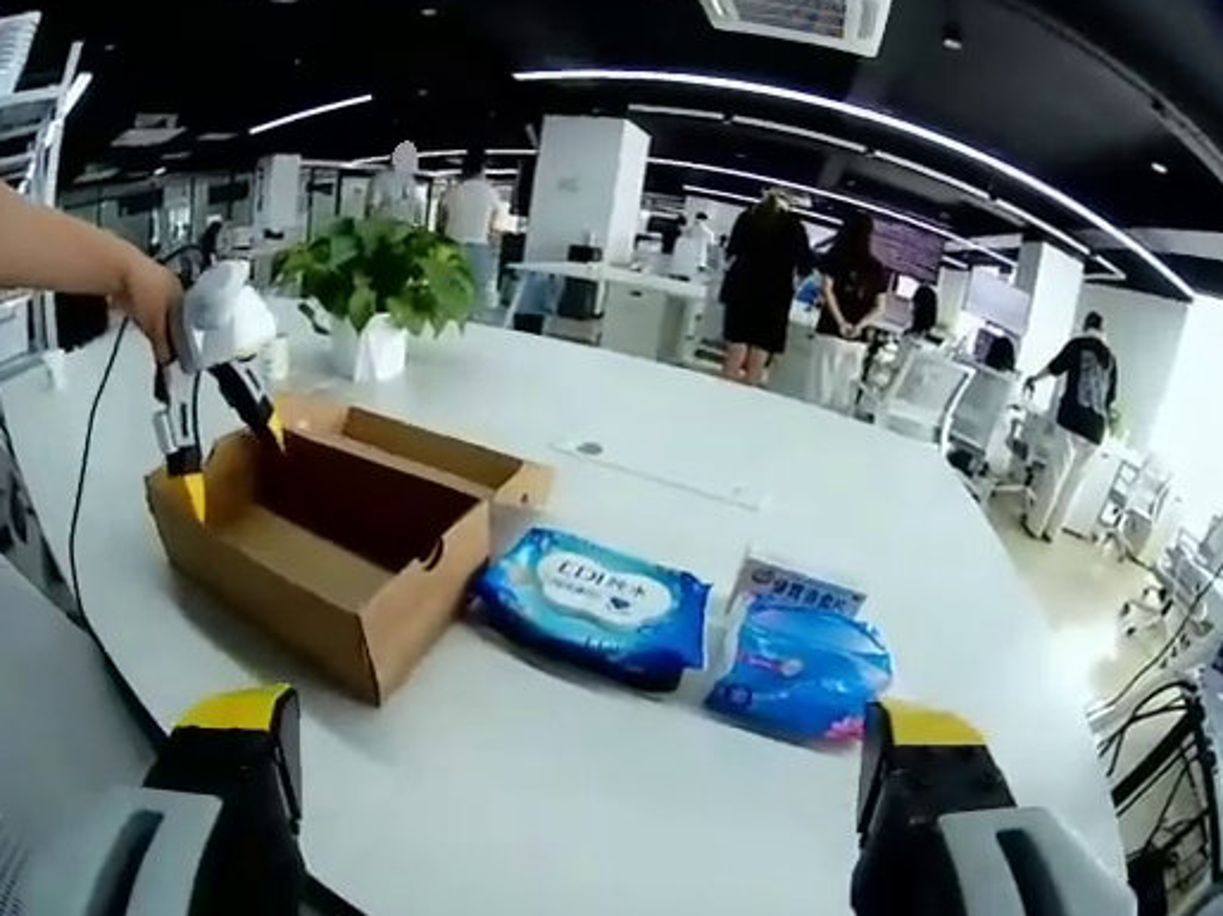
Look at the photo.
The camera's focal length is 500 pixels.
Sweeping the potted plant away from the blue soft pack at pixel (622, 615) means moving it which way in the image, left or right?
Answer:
left
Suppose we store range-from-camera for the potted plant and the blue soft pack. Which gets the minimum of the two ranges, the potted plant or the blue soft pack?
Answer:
the blue soft pack
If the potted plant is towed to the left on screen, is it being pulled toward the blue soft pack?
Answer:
no
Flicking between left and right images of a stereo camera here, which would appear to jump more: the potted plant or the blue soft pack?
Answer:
the blue soft pack
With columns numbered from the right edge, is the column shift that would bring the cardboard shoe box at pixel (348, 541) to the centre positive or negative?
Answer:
negative
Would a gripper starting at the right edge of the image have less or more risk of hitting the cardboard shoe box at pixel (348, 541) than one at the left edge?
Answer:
less
